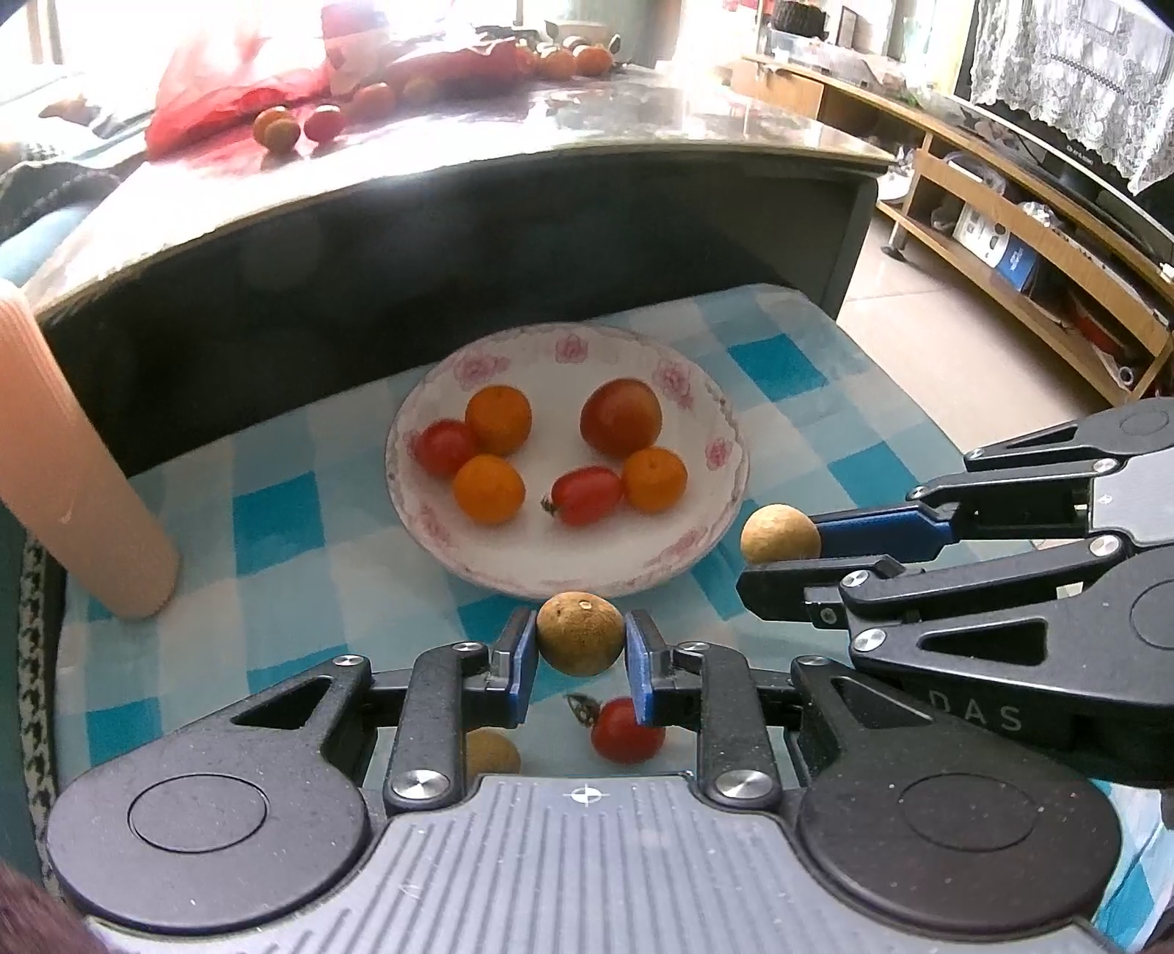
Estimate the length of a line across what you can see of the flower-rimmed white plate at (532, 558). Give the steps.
Physical span ≈ 17.8 cm
Edges: (386, 468), (747, 453)
Span in the image = √((747 − 386)² + (468 − 453)²) = 361 px
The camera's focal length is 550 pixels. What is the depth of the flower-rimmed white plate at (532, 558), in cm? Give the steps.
Depth = focal length × physical span / span in the image = 550 × 17.8 / 361 = 27.1 cm
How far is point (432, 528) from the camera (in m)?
0.242
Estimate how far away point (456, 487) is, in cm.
25.0
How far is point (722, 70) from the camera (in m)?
1.537
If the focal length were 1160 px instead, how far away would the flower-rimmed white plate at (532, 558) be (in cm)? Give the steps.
Depth = focal length × physical span / span in the image = 1160 × 17.8 / 361 = 57.2 cm
